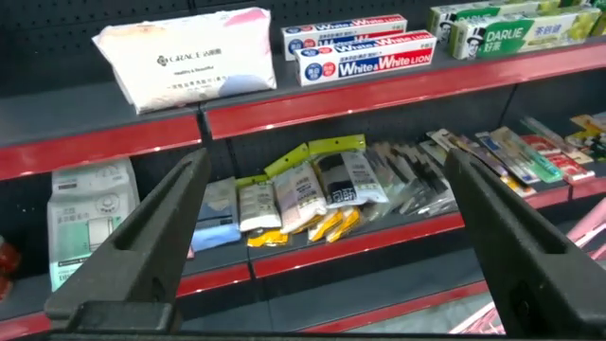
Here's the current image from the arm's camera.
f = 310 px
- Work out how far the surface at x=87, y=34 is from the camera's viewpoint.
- 611 mm
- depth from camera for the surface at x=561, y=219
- 1121 mm
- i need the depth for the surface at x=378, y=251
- 1115 mm
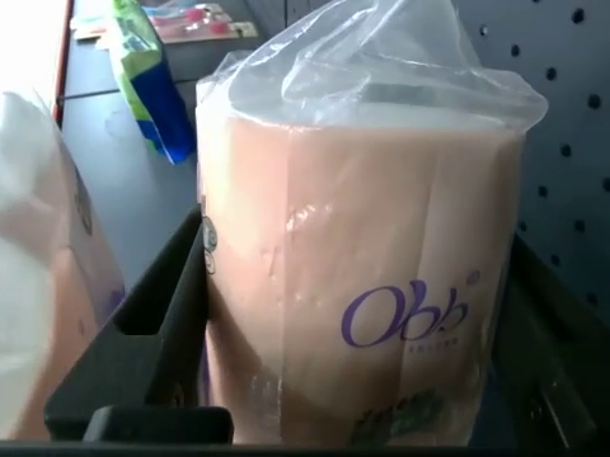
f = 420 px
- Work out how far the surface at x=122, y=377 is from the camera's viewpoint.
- 72 mm
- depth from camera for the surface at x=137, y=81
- 382 mm
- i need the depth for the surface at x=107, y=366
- 74 mm
